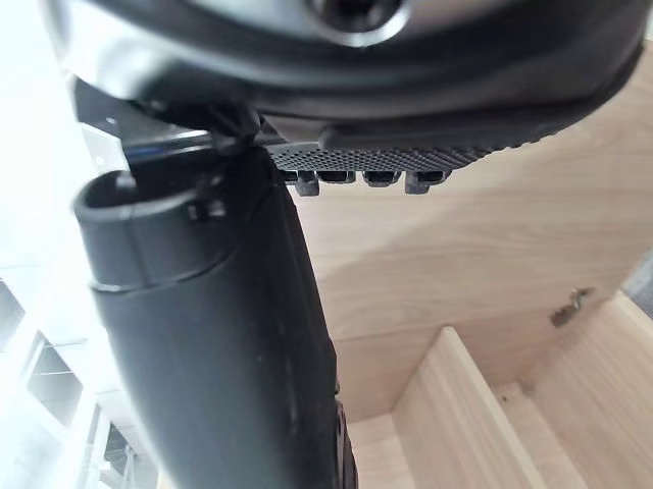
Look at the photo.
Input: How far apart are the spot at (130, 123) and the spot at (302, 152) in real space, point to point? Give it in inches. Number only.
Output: 1.5
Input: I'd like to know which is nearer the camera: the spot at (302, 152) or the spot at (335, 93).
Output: spot at (335, 93)
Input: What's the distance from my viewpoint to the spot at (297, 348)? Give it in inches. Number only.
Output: 2.6
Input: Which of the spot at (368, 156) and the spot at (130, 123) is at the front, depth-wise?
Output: spot at (130, 123)
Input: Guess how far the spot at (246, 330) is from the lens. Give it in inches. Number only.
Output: 2.2
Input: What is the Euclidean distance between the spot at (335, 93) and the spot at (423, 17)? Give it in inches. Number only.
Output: 0.6
